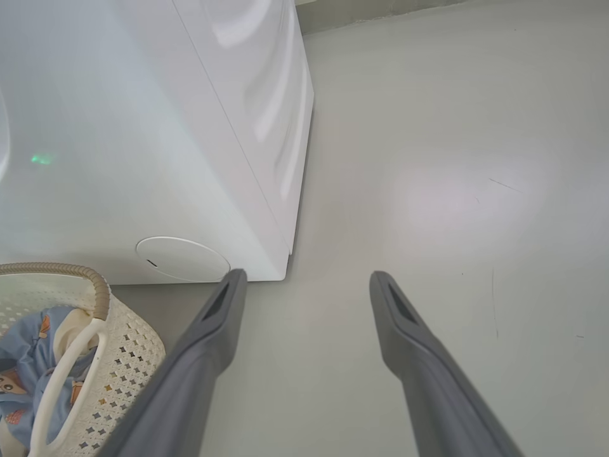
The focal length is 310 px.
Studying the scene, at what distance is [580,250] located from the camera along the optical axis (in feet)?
1.11

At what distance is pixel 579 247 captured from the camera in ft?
1.12

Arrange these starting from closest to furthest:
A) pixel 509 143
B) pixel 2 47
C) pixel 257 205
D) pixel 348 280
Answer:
pixel 2 47 < pixel 257 205 < pixel 348 280 < pixel 509 143

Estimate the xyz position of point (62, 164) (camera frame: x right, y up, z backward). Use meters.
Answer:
(-0.195, 0.052, -0.247)

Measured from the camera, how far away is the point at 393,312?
0.311ft

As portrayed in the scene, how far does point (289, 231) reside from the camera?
15.97 inches

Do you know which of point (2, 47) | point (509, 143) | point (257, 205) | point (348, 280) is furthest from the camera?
point (509, 143)

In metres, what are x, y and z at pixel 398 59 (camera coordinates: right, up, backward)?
(0.198, 0.355, -0.662)

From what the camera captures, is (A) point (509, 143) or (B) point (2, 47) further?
(A) point (509, 143)

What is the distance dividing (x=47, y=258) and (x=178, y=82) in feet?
1.10

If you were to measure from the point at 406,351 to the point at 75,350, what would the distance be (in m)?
0.27

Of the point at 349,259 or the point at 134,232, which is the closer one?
the point at 134,232

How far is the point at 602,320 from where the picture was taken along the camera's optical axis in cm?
29.5

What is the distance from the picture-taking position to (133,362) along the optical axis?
0.30 m

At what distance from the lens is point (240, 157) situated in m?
0.28

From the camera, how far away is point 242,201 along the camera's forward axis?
0.28 meters

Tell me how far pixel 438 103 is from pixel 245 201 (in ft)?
1.40

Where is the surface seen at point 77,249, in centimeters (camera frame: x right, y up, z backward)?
(-26.5, -2.5, -36.0)

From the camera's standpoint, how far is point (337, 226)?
1.434 ft

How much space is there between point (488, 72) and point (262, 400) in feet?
2.10

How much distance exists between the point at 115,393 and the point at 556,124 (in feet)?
2.10
